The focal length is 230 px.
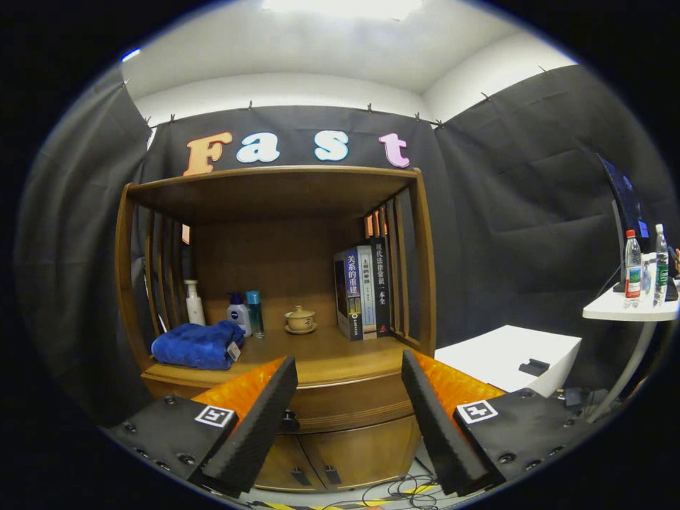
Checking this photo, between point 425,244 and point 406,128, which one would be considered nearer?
point 425,244

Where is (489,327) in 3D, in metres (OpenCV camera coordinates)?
(0.845, 0.464, 1.050)

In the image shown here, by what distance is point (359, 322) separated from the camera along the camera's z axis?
52.5cm

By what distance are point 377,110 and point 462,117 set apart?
25.15 inches

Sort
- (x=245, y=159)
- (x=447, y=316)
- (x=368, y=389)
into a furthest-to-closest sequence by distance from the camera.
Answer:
(x=447, y=316) > (x=245, y=159) > (x=368, y=389)

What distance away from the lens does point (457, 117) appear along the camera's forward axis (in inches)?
49.02

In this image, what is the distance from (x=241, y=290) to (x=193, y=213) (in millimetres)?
300

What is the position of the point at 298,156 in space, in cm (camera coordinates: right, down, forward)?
(-22.8, -61.3, 113.6)

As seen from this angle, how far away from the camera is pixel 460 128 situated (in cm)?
124.8

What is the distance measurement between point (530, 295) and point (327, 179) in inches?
44.65

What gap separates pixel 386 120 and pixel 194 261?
4.978 feet

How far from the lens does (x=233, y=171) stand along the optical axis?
1.113 feet

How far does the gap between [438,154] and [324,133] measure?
0.78 meters

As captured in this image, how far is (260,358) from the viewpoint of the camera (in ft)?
1.38

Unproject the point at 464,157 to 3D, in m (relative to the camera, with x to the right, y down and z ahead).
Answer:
(0.812, -0.755, 1.250)

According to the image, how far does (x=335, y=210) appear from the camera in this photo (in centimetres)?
64.3

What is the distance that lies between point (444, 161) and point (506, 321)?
1241 mm

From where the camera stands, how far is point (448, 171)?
134.7cm

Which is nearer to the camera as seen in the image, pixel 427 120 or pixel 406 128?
pixel 406 128

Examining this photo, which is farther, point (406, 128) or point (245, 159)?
point (406, 128)

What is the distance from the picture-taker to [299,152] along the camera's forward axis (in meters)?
1.14

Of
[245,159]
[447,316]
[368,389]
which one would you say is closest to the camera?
[368,389]

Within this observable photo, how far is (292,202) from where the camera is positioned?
528 mm
